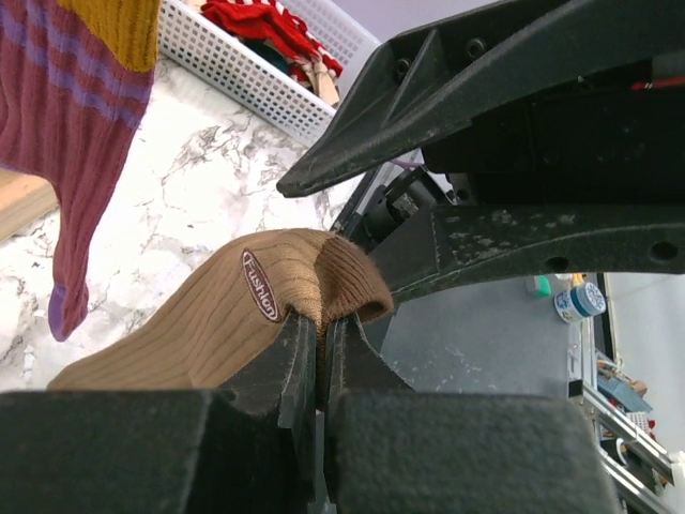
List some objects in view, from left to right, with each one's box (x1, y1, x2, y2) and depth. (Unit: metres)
- wooden block: [0, 168, 57, 241]; 0.351 m
- white plastic basket: [158, 0, 380, 146]; 0.528 m
- red cloth: [201, 0, 342, 77]; 0.610 m
- green object: [244, 40, 289, 75]; 0.632 m
- white plastic jar: [553, 283, 607, 323]; 0.808 m

